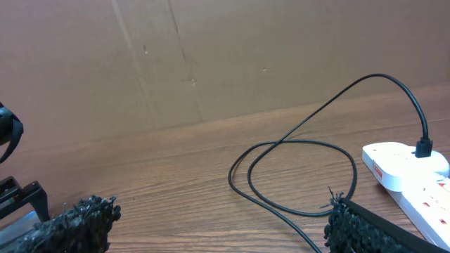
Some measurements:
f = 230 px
Give me the side offset to the white adapter @ (413,176), measured from the fingertips. Reply in plain English.
=> 213 mm to the right to line up with the white adapter @ (413,176).
Along the viewing direction, how far away is the white adapter @ (413,176)? Reply in plain English.
=> About 255 mm.
